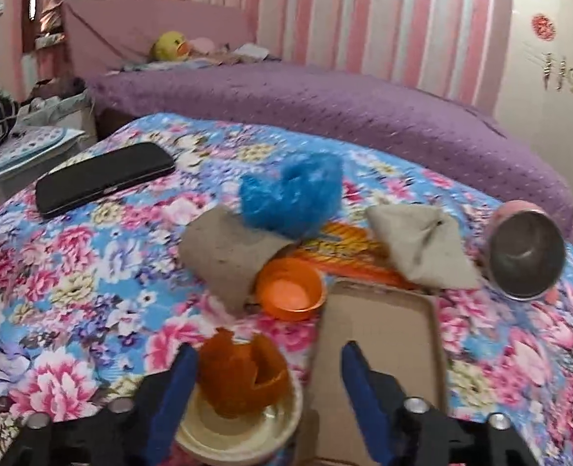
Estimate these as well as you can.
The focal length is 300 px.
Question: How far is the point at <306, 222> from where the picture was taken (centimetres)?
Answer: 19.6cm or so.

Question: Going by depth from the camera, is the point at <273, 405> the nearer one relative to the point at <280, 36>?
Answer: Yes

Question: Which is closer: the point at <329, 32>, the point at <121, 43>?
Answer: The point at <121, 43> is nearer.

